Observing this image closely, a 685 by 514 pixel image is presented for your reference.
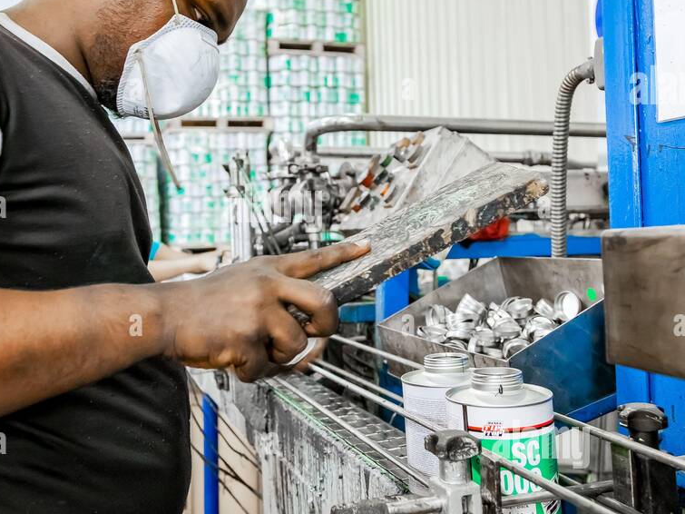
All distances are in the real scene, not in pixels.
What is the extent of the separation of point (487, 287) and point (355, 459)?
3.38ft

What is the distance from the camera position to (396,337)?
1658 millimetres

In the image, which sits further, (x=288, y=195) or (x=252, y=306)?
(x=288, y=195)

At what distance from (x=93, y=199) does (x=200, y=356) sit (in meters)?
0.28

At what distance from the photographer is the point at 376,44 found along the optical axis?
6.10 meters

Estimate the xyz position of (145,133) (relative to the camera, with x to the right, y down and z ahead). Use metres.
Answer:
(-1.80, -1.13, 5.93)

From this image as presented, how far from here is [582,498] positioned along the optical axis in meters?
0.85

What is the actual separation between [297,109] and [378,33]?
996 millimetres

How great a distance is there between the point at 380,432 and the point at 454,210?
0.46 metres

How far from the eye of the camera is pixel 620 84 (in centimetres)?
163

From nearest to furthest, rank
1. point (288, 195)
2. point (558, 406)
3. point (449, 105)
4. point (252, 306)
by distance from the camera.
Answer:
1. point (252, 306)
2. point (558, 406)
3. point (288, 195)
4. point (449, 105)

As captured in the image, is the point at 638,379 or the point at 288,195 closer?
the point at 638,379

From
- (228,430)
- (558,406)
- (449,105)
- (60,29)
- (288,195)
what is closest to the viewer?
(60,29)

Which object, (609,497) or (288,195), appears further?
(288,195)

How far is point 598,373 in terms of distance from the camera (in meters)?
1.48

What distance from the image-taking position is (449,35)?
4.78 meters

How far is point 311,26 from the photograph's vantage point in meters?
5.94

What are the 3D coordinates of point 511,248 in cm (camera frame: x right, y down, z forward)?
(56, -3, 231)

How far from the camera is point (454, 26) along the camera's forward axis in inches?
185

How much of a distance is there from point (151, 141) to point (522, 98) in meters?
3.35

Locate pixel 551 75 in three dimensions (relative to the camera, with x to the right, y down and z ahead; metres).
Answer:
(1.12, -0.98, 3.75)

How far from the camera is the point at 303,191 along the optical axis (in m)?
2.37

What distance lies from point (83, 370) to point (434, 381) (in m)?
0.60
